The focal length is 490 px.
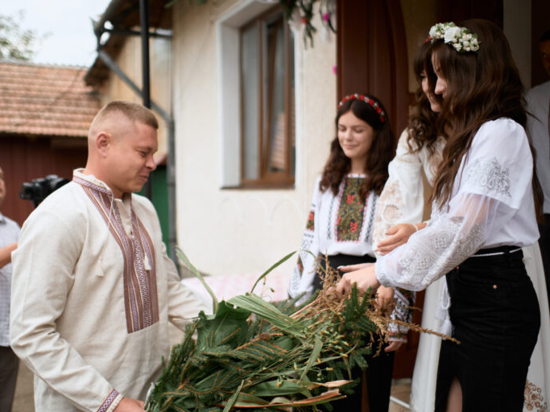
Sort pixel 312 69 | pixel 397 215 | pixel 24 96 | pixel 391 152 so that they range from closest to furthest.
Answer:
pixel 397 215 → pixel 391 152 → pixel 312 69 → pixel 24 96

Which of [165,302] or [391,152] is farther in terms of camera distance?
[391,152]

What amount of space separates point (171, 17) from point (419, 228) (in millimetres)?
7564

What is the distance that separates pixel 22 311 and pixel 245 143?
5.45m

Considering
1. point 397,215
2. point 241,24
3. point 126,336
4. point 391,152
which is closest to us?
point 126,336

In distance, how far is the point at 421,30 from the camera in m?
3.23

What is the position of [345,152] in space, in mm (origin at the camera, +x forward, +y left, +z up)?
(2689, -380, 291)

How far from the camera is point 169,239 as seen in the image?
28.1 feet

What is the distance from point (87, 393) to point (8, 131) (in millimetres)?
10399

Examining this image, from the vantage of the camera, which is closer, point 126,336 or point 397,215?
point 126,336

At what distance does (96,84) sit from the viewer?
1343 centimetres

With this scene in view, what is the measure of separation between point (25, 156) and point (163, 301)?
1077cm

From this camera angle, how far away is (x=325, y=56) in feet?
15.0

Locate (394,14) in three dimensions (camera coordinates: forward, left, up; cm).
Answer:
(306, -74, 118)

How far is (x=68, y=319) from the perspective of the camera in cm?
154

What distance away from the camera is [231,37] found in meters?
6.64

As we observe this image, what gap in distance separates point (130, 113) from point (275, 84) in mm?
4427

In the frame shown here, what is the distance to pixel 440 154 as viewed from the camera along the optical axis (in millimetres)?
1967

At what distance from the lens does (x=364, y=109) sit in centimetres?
265

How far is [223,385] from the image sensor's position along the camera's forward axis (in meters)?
1.26

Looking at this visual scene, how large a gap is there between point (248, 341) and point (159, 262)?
0.63 metres

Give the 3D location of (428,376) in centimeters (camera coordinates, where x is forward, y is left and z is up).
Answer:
(219, -67, -75)
